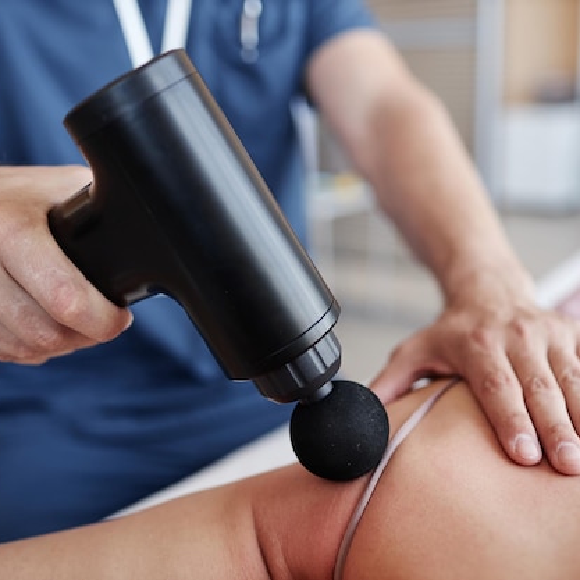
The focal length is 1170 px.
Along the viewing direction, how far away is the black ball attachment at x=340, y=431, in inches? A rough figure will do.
21 in

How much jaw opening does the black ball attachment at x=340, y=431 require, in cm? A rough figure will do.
5 cm

